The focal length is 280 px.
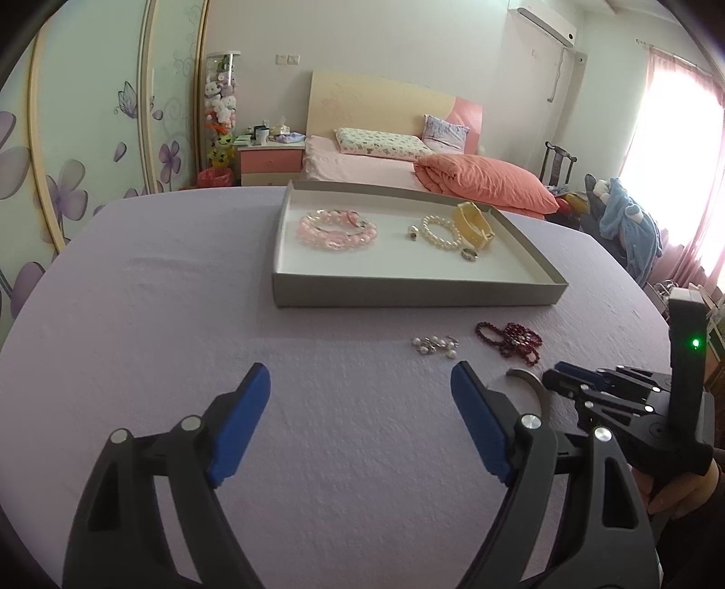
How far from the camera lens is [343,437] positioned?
0.15 m

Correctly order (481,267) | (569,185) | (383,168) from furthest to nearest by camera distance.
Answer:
(569,185) → (383,168) → (481,267)

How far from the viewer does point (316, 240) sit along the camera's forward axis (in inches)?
11.56

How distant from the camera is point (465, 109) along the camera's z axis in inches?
74.28

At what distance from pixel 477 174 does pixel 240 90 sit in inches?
70.18

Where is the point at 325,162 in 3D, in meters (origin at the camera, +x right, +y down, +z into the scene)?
(-0.209, -0.766, 1.462)

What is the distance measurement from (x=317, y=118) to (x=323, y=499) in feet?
7.26

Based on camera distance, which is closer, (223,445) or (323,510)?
(223,445)

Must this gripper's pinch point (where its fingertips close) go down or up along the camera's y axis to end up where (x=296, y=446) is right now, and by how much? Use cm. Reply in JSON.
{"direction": "down", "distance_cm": 5.4}

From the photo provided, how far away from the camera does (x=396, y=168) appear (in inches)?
60.98

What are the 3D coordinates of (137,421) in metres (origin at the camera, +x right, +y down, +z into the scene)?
(-0.149, 0.084, 0.125)

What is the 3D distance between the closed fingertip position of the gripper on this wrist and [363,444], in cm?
6.0

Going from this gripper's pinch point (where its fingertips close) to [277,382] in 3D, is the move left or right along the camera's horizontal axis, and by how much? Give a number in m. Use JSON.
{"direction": "left", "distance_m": 0.056}

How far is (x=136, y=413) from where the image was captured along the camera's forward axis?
12.9 cm

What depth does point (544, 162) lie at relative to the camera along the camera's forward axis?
194.6 centimetres

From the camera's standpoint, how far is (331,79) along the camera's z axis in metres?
1.59

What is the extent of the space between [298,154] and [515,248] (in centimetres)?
173.2

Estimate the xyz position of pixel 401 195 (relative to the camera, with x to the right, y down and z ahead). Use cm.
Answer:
(5.9, -14.7, 38.5)

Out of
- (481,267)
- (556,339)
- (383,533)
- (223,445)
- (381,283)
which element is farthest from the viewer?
(481,267)

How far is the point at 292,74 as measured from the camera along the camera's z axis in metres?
1.54

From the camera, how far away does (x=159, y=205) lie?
32.9cm

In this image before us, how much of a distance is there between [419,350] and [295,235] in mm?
186

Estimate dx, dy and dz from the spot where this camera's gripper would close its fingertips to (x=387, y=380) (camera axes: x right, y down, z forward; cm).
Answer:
(1.8, 2.5, 5.9)

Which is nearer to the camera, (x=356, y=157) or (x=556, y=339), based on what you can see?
(x=556, y=339)

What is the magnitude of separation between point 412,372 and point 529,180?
4.821 ft

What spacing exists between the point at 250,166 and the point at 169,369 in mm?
1892
